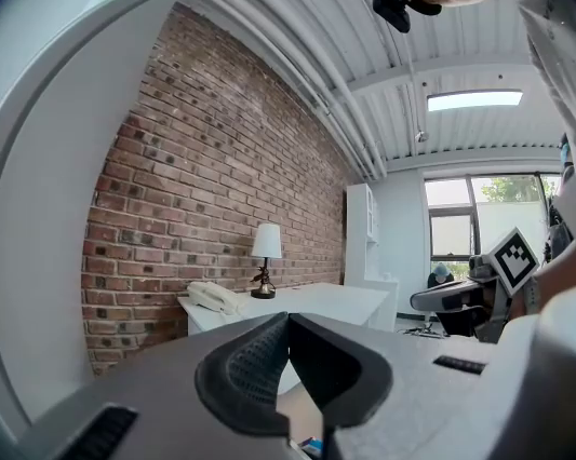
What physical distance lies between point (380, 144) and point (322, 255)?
223.6cm

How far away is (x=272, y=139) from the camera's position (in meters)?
1.073

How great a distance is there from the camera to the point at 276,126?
3.624 ft

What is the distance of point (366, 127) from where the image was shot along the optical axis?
1.664 m

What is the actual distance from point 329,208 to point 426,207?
2035 mm

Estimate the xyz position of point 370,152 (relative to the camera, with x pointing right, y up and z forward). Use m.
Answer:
(1.251, 1.184, 2.229)

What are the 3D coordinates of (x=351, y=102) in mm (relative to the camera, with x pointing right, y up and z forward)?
(634, 1273, 1333)

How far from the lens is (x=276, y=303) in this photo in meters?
0.700

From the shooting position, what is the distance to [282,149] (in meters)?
1.149

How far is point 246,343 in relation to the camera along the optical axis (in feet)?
0.226

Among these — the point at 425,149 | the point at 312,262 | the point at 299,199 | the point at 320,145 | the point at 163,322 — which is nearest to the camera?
the point at 163,322

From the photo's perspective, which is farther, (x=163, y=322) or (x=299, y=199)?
(x=299, y=199)

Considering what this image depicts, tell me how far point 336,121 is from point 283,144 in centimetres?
100.3

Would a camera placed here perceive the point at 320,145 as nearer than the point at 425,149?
Yes

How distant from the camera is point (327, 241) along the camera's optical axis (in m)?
1.650

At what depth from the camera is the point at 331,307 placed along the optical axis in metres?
0.717

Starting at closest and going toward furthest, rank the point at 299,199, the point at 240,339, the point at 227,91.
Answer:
the point at 240,339
the point at 227,91
the point at 299,199

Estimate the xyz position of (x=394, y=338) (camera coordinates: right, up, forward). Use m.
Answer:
(0.055, -0.055, 0.065)

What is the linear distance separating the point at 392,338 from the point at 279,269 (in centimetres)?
103.5

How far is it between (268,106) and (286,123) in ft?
0.700

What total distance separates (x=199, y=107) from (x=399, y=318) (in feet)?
11.247

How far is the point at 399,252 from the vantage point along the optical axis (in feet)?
7.999
